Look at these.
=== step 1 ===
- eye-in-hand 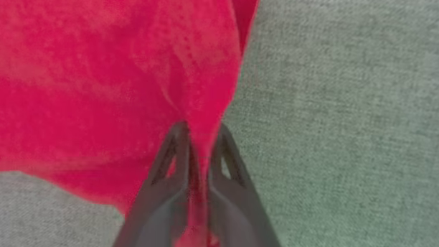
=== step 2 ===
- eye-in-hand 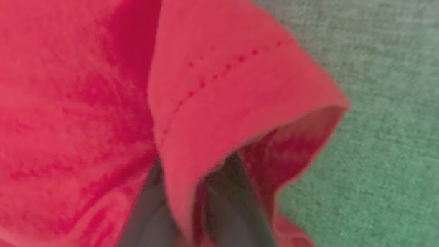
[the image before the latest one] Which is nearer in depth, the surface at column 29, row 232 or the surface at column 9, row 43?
The surface at column 9, row 43, I think.
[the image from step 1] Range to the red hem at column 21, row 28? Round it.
It's about 10 cm away.
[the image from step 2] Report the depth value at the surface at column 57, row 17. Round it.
About 8 cm from the camera.
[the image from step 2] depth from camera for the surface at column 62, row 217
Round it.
About 12 cm from the camera.
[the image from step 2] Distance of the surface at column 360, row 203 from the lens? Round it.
It's about 9 cm away.
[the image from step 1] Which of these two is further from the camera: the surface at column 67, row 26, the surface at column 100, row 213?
That's the surface at column 100, row 213.
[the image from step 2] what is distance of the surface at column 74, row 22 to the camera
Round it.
Roughly 8 cm.
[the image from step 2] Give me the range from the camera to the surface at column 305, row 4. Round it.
8 cm, roughly.
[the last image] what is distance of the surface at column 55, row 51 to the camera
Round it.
9 cm or so.
